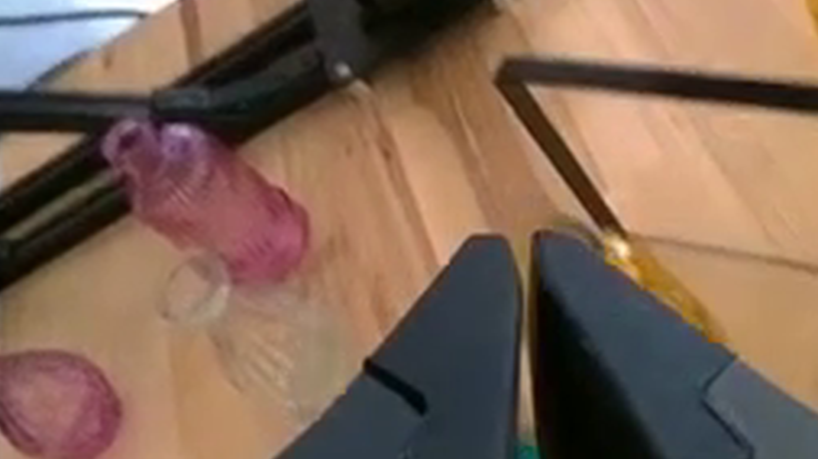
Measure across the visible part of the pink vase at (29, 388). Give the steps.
Actual span ≈ 5.3 cm
Edge pixels: (5, 439), (49, 349)
Span in the image = √((49 - 5)² + (439 - 349)²) = 100 px
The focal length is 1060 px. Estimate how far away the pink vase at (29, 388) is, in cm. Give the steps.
Distance = focal length · actual span / span in the image = 1060 · 5.3 / 100 = 56.2 cm
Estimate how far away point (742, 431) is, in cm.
6.5
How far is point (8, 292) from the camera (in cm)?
73.1
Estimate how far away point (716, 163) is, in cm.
52.1
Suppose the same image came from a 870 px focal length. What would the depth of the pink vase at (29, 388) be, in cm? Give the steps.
Distance = focal length · actual span / span in the image = 870 · 5.3 / 100 = 46.1 cm
